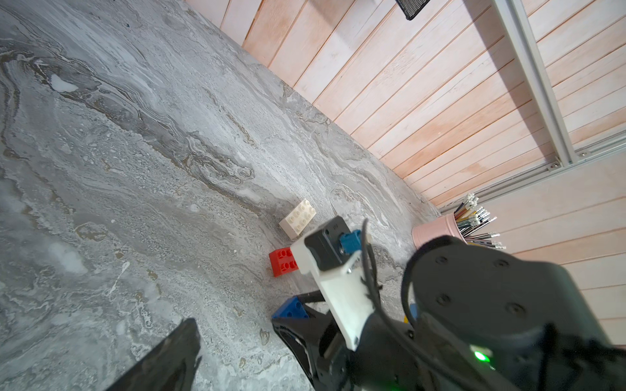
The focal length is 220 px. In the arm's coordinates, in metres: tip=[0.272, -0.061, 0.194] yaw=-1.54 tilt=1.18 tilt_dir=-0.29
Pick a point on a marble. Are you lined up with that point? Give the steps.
Marble: at (164, 148)
Spot straight below the gripper: (193, 345)
Error right in the image ≈ -0.089 m
Error up in the image ≈ 0.194 m
Image right, in the arm's axes = (cos(yaw), sin(yaw)) = (cos(-1.54), sin(-1.54)) = (0.031, -1.000)
Image up, in the arm's axes = (-sin(yaw), cos(yaw)) = (1.000, 0.031)
Move = error right · image right + error up · image up = -0.089 · (0.031, -1.000) + 0.194 · (1.000, 0.031) = (0.191, 0.095) m
Target = tip + move = (0.272, -0.061) + (0.191, 0.095) = (0.463, 0.034) m
Distance to move = √(0.191² + 0.095²) = 0.213 m
Lined up (within 0.02 m)? 0.213 ≥ 0.02, so no
